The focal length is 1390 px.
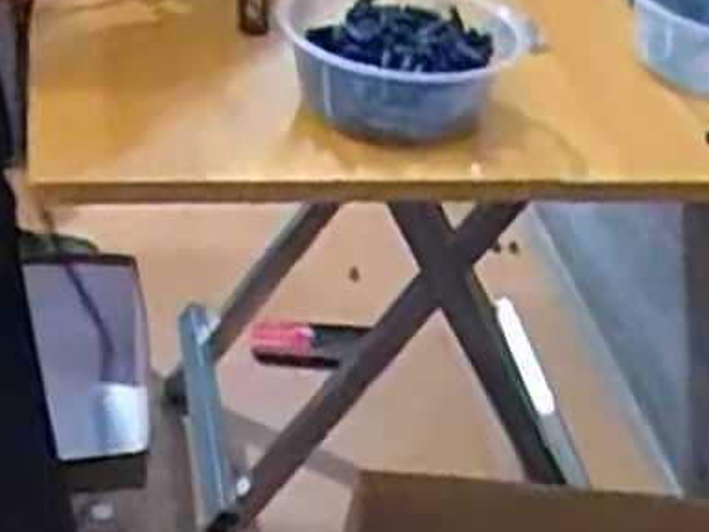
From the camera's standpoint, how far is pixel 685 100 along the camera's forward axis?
908mm

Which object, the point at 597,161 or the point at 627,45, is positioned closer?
the point at 597,161

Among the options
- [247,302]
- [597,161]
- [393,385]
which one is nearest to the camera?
[597,161]

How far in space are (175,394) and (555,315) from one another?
0.433m

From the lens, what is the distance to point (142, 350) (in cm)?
142.7

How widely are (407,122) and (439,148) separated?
0.026m

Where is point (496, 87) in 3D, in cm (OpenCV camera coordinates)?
(8.7, -10.9, 84.9)

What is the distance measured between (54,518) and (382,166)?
0.445 meters

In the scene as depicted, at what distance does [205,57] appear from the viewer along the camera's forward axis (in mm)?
1018

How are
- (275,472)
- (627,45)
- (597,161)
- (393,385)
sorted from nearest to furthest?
(597,161) < (627,45) < (275,472) < (393,385)

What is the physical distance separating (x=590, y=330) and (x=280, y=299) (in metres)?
0.348

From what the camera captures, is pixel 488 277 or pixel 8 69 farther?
pixel 488 277

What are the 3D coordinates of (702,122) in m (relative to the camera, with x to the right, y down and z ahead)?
(0.223, -0.092, 0.889)

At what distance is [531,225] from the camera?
67.07 inches

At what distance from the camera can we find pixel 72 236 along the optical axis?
5.094 ft

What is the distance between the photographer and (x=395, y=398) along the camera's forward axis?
1.710 metres

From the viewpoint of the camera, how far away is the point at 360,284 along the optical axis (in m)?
1.594

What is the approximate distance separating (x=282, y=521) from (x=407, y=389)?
0.520 m

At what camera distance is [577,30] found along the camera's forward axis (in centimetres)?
99.4

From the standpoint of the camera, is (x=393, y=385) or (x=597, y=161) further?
(x=393, y=385)

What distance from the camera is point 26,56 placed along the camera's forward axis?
1005 millimetres

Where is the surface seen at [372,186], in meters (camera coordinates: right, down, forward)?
(0.011, -0.046, 0.809)

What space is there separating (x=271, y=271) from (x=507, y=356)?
11.19 inches
